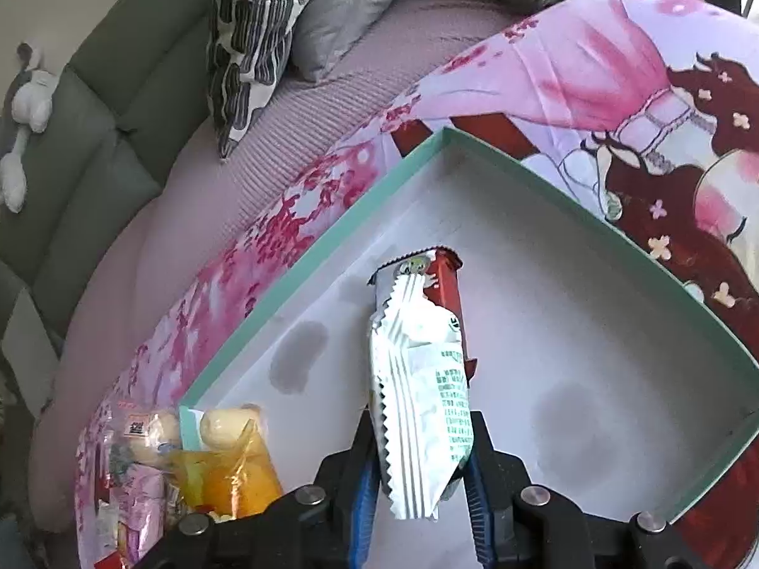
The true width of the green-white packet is 1 inch.
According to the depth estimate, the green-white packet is 4 inches from the camera.
